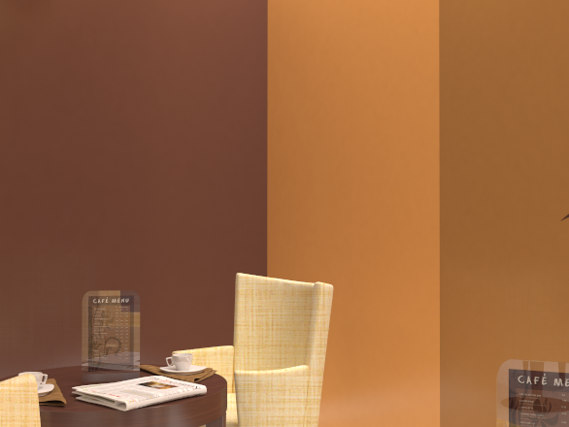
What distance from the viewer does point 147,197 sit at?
485cm

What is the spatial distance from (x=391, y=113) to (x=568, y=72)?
108 cm

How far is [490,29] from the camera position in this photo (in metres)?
3.76

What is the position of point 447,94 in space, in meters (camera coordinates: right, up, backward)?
(0.76, 0.55, -3.99)

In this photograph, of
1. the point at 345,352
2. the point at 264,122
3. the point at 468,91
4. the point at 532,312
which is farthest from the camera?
the point at 264,122

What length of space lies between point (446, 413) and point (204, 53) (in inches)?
97.3

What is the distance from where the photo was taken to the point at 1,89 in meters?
4.37

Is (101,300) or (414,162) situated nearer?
(101,300)

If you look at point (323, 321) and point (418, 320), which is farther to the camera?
point (418, 320)

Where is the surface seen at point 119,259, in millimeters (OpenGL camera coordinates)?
(-904, -253, -4752)

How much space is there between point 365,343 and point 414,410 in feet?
1.54

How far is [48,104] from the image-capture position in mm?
4514

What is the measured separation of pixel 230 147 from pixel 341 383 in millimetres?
1537

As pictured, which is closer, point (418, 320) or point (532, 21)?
point (532, 21)

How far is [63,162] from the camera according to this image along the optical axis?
456cm

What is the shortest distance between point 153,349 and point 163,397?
6.88ft

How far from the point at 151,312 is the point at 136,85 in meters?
1.28

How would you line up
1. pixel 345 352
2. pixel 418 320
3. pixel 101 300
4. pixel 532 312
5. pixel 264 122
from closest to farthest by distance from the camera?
1. pixel 101 300
2. pixel 532 312
3. pixel 418 320
4. pixel 345 352
5. pixel 264 122

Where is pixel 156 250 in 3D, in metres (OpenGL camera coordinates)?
(-0.72, -0.21, -4.88)

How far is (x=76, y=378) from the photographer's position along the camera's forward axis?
325cm

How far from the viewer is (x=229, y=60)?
515cm

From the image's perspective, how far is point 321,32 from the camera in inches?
190

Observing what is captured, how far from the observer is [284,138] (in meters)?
5.14
